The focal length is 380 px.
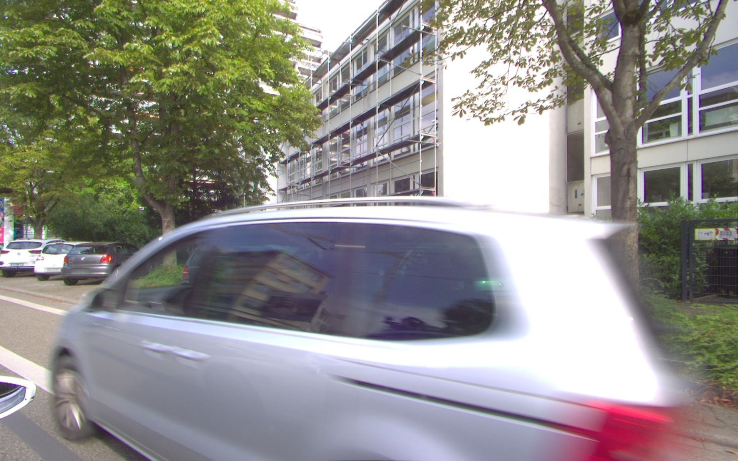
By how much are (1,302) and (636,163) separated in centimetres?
1407

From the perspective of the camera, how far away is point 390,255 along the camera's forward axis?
157 cm

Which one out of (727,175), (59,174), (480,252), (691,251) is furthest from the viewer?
(59,174)

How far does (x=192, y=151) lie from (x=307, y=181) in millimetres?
10865

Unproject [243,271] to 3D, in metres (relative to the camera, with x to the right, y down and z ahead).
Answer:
(-1.23, 0.32, 3.69)

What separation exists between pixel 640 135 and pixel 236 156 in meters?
16.4

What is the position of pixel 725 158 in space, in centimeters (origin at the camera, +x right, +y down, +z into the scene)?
(1206, -257, 1276)

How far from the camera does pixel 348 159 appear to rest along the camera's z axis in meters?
21.5

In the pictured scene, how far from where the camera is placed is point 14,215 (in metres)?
21.6

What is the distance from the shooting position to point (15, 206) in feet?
66.5

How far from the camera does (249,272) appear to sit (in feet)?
12.4

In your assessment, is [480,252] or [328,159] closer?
[480,252]

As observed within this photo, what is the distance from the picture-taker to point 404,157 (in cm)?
1674

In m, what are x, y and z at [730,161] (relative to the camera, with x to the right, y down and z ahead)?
(12.24, -2.48, 12.81)

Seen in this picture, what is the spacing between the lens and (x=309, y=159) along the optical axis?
27.6m

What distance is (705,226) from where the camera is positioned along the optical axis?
9.80 m

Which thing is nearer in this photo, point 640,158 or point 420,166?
point 640,158

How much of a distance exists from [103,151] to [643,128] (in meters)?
16.9

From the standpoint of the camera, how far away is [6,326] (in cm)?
675

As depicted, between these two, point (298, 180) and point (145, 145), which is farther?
point (298, 180)

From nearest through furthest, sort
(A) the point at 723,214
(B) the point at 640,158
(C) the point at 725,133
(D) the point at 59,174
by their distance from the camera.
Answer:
(B) the point at 640,158, (A) the point at 723,214, (C) the point at 725,133, (D) the point at 59,174

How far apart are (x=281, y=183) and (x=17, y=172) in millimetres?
15427

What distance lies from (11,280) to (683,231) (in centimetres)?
2257
